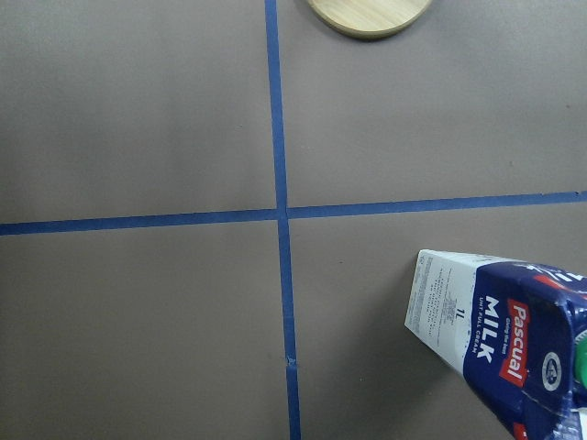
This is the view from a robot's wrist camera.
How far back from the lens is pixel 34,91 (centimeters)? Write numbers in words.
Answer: thirty-six centimetres
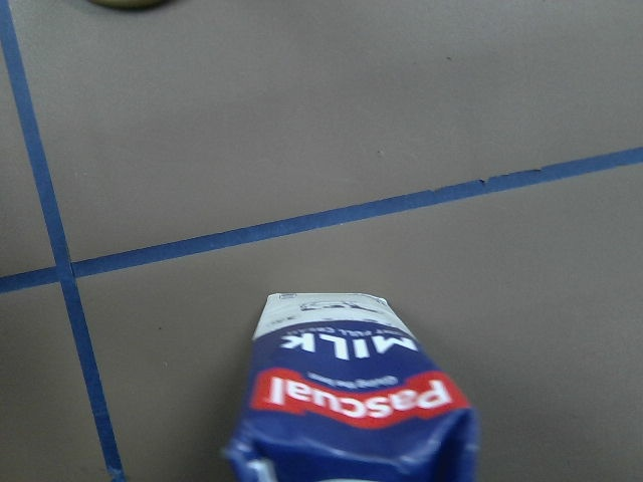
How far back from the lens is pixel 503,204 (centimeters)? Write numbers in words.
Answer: twenty-nine centimetres
